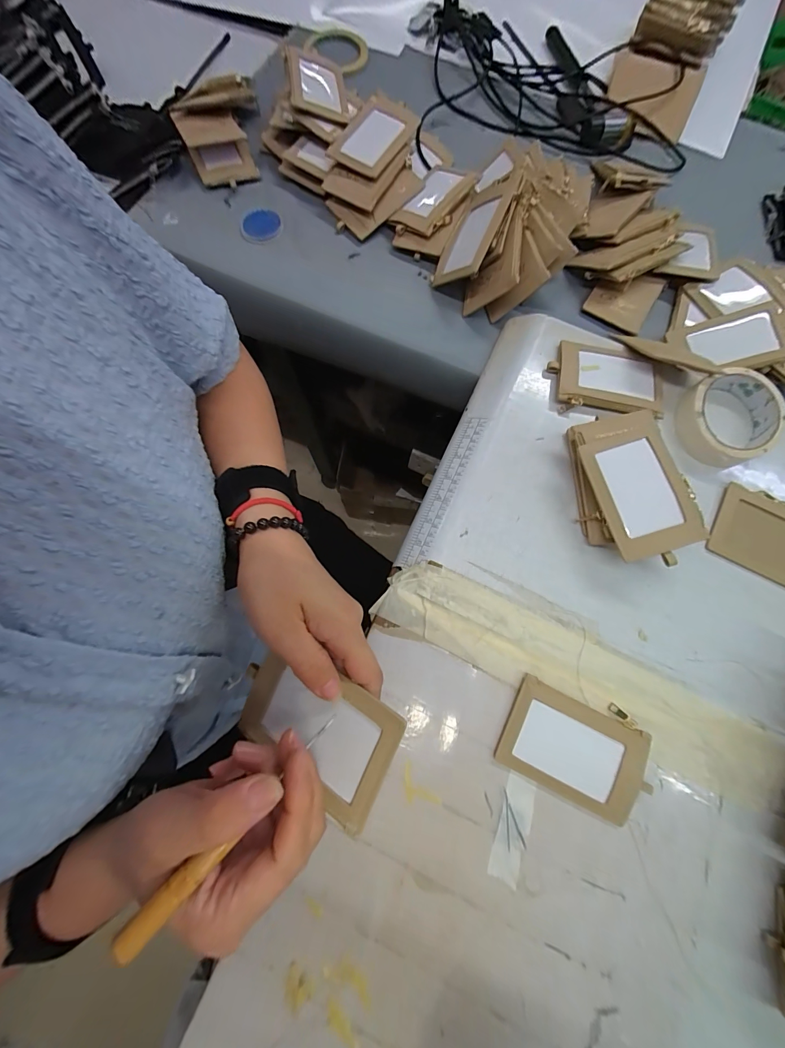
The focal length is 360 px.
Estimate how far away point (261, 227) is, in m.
0.461
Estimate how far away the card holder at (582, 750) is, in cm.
29.8
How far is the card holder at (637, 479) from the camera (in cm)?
32.1
